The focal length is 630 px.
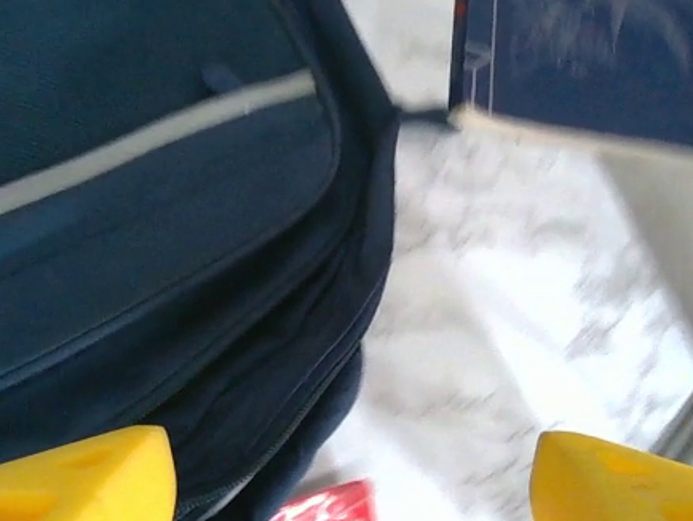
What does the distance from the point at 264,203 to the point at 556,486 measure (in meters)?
0.185

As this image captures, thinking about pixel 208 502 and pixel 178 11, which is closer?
pixel 208 502

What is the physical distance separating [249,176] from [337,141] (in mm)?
51

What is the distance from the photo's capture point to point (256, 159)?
0.841 ft

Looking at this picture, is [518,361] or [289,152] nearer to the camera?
[289,152]

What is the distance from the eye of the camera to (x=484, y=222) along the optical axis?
0.466 metres

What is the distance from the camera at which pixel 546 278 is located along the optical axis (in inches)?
19.17

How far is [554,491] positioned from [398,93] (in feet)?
1.322

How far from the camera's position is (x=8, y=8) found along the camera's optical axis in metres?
0.225

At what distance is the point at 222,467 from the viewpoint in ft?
0.664

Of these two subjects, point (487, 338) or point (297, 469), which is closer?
point (297, 469)

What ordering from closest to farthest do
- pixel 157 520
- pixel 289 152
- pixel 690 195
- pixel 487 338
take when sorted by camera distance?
1. pixel 157 520
2. pixel 289 152
3. pixel 487 338
4. pixel 690 195

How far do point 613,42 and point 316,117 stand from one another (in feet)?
0.448

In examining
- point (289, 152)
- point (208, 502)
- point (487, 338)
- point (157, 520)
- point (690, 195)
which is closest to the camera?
point (157, 520)

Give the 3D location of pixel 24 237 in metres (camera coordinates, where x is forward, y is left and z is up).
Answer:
(0.204, 0.106, 0.008)

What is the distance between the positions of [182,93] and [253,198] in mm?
53

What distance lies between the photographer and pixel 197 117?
25.1 centimetres

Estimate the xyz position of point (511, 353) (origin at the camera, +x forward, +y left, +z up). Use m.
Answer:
(0.434, -0.115, -0.065)

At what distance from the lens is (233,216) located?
0.243 meters

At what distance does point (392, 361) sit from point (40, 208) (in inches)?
8.68

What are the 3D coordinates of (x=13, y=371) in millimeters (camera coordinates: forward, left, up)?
(190, 102, -34)

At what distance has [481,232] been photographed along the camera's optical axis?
0.460 meters

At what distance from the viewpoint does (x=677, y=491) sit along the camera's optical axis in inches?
2.81
